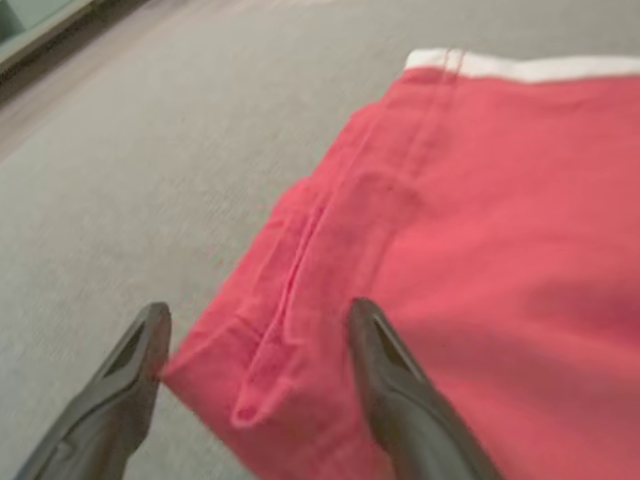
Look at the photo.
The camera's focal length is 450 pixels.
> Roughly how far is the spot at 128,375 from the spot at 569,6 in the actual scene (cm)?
30.8
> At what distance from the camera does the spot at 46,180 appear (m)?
0.323
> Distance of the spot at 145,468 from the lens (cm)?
15.2
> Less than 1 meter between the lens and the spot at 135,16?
nope
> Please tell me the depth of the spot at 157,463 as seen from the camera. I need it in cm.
15.1
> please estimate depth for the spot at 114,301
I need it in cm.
20.9
